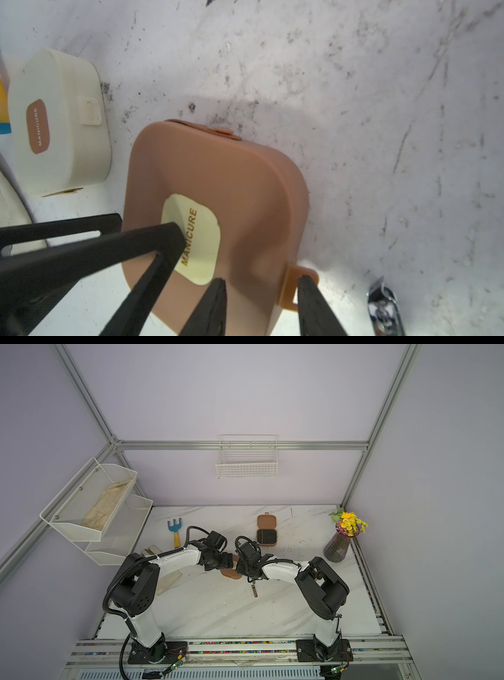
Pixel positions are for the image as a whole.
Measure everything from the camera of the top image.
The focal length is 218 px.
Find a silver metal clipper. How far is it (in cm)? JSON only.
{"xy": [385, 311], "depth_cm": 9.2}
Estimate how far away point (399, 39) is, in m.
0.092
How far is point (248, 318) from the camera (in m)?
0.100
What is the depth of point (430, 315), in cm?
9.3
